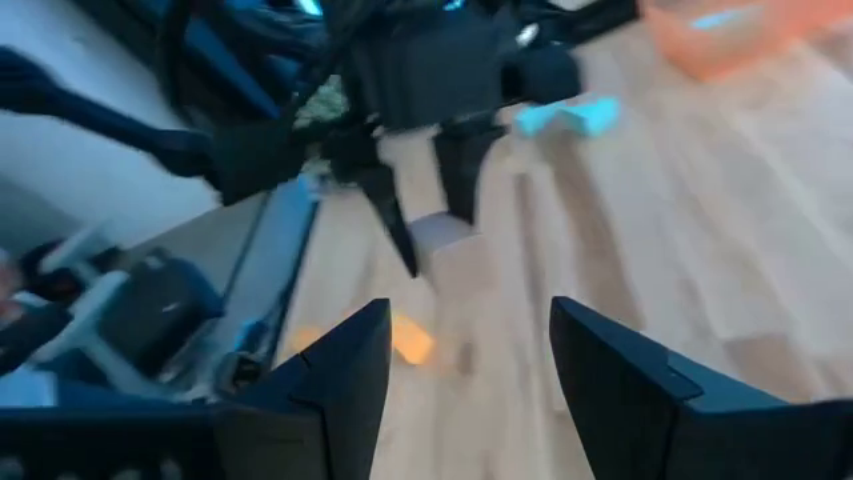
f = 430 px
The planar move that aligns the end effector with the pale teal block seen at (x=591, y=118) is 16.4 cm to the right and 1.6 cm up.
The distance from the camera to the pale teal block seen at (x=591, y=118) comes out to 48.1 cm.
